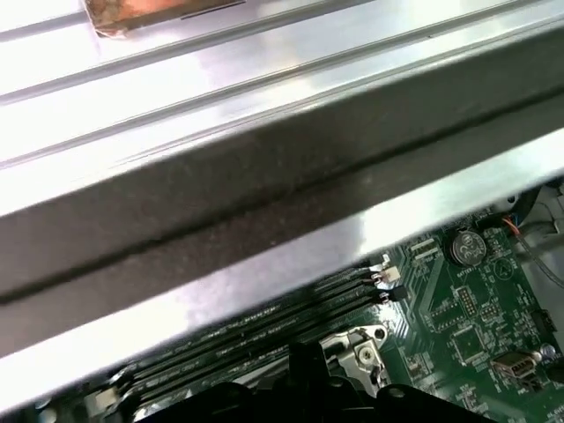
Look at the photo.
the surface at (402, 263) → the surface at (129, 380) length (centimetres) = 15
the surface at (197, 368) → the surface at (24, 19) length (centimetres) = 22
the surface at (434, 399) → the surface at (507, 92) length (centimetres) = 8
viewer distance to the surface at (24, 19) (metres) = 0.21
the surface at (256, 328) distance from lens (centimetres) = 18
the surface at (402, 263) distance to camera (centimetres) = 19
